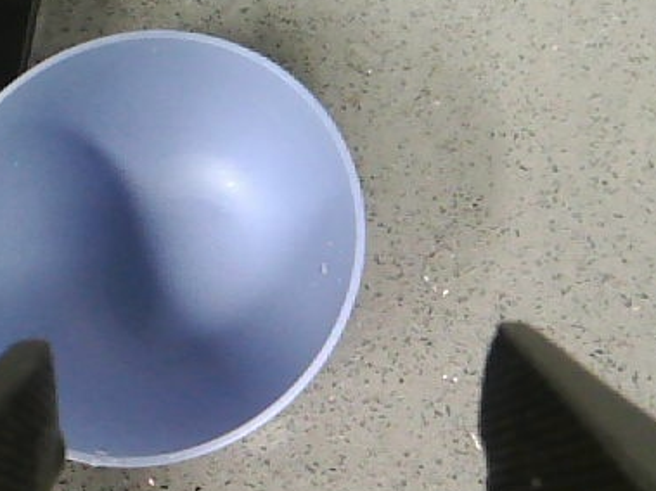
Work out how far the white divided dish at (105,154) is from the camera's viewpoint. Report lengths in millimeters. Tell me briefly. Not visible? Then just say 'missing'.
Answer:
missing
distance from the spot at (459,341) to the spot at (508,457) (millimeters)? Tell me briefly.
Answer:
About 228 mm, straight-line.
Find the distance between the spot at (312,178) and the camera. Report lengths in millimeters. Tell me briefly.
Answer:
Estimated at 309 mm.
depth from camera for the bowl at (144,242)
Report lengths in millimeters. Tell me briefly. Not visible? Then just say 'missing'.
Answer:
I'd estimate 342 mm.
